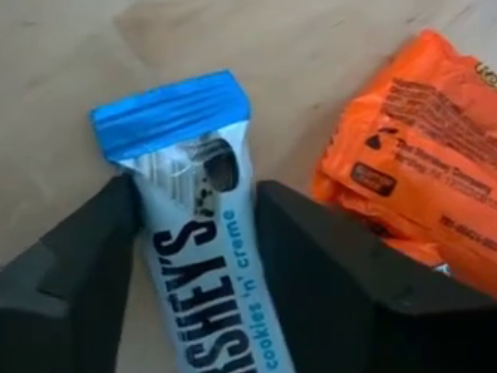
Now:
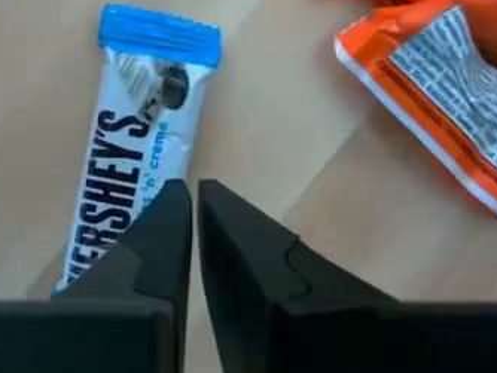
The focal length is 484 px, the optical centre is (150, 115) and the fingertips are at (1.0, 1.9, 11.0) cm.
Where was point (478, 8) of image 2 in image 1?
[463, 262]
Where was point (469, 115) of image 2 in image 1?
out of view
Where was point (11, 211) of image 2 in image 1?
out of view
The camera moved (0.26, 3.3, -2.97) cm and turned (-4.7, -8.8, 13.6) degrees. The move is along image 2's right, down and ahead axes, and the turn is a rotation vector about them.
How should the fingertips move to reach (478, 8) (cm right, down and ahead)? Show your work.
In image 1: (463, 262)
Lens distortion: small
With the camera's turn undone = (463, 262) rotated by (4.7, 8.8, -13.6) degrees = (599, 141)
Parallax in y = 141 - 8 = 133 px
Pixels from centre = 141 - 115 = 26 px
Depth = (focal length * move down - pixels from centre * move ahead) / parallax = (484 * 3.3 - 26 * (-2.97)) / 133 = (1597.2 - (-77.22)) / 133 = 1674.42 / 133 = 12.6 cm
Right of the camera ≈ 8.7 cm
Down from the camera ≈ -2.8 cm
From the fingertips = (right, down, depth) - fingertips = (8.7, -2.8, 12.6) - (1.0, 1.9, 11.0) = (7.7, -4.7, 1.6) cm
Between the fingers? no
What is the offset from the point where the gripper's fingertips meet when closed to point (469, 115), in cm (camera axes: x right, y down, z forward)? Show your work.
In image 1: out of view, so can't triangulate
Depth ≈ 12.2 cm
Right of the camera ≈ 8.2 cm
Down from the camera ≈ 0.0 cm
From the fingertips = (right, down, depth) - fingertips = (8.2, 0.0, 12.2) - (1.0, 1.9, 11.0) = (7.2, -1.9, 1.2) cm
Between the fingers? no
